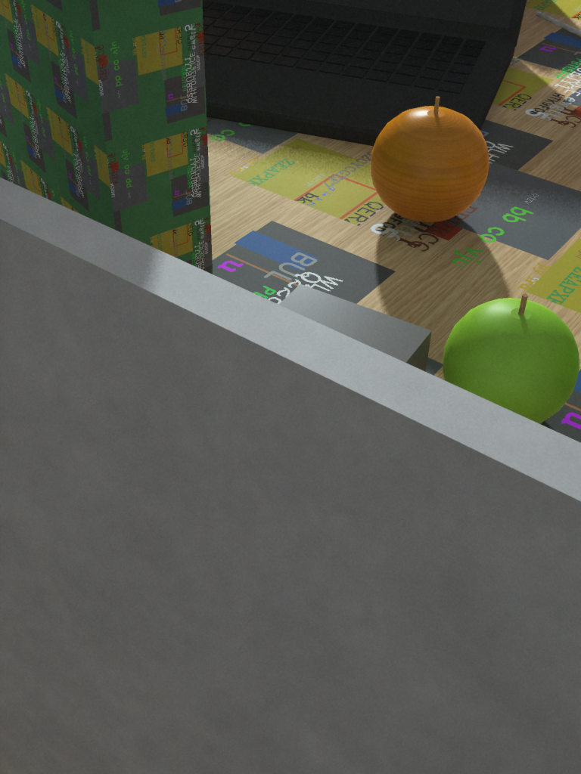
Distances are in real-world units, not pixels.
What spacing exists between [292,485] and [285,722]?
148mm

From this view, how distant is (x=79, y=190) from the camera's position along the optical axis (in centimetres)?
48.0

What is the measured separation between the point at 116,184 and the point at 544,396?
220 millimetres

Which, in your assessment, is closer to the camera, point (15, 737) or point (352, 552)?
point (352, 552)

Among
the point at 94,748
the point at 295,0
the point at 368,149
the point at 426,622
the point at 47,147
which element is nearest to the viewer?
the point at 426,622

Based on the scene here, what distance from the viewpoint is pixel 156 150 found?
1.477ft

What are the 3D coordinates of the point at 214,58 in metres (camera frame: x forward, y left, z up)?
(0.756, 0.061, 0.262)

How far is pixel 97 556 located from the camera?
1.429 ft

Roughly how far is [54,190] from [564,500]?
36.0cm

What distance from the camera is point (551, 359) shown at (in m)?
0.416

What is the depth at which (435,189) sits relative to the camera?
1.818ft

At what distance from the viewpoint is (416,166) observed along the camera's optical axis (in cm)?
55.0

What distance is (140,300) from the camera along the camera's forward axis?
1.013 feet

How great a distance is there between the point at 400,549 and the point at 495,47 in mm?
611

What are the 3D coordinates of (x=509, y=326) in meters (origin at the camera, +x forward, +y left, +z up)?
(0.420, -0.097, 0.027)

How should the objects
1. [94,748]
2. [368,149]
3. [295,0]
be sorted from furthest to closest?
[295,0], [368,149], [94,748]

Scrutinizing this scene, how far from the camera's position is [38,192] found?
1.748ft

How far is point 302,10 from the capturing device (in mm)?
841

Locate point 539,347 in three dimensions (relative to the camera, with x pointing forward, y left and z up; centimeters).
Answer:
(41.5, -10.9, 1.7)

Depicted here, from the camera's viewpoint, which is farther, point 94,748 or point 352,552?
point 94,748

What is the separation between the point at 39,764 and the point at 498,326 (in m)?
0.492

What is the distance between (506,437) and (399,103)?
19.62 inches
